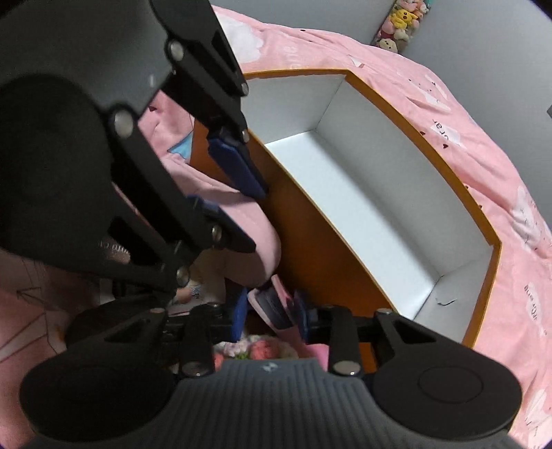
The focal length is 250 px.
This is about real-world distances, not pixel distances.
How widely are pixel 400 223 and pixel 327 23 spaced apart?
1820 mm

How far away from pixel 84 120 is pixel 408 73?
1060mm

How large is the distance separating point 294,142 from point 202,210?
267 mm

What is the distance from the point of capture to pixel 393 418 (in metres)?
0.04

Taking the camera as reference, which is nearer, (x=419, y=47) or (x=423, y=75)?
(x=423, y=75)

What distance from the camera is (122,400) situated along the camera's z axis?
38 millimetres

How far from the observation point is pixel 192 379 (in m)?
0.05

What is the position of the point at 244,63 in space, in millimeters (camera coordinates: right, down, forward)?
(-32, -205, 264)

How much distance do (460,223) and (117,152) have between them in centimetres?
32.9

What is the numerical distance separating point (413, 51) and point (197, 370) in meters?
2.42

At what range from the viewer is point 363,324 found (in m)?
0.09

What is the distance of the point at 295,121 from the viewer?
0.33m

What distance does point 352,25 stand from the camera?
1.44 meters

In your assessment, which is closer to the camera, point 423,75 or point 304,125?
point 304,125

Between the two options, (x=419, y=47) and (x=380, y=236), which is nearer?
(x=380, y=236)

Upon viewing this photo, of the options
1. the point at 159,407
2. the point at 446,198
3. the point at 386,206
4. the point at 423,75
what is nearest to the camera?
the point at 159,407

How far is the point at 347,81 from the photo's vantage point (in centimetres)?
28.0

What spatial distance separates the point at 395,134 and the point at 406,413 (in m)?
0.31

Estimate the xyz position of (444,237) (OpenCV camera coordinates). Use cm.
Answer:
(22.0, 0.6, 27.5)

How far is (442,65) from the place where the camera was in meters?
1.35

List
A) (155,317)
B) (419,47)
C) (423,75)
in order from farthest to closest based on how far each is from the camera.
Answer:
1. (419,47)
2. (423,75)
3. (155,317)

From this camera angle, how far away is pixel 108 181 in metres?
0.06

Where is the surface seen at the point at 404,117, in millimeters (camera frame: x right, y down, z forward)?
(154, -133, 251)
